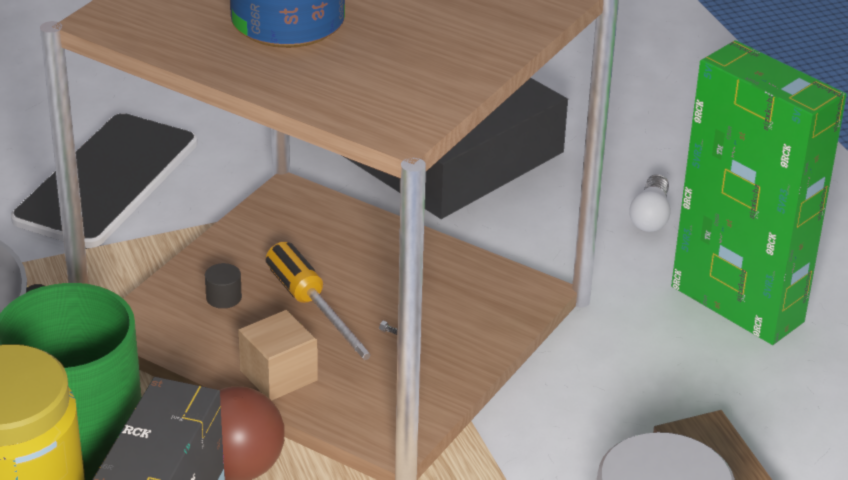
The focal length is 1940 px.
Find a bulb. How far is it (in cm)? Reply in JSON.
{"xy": [651, 205], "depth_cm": 135.9}
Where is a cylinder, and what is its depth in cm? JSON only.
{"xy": [223, 285], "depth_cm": 126.4}
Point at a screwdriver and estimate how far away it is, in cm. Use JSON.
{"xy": [307, 286], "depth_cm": 126.9}
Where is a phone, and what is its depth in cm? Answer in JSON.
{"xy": [109, 177], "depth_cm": 140.1}
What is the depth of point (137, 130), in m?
1.450
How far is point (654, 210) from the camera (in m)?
1.358
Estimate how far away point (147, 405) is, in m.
1.065
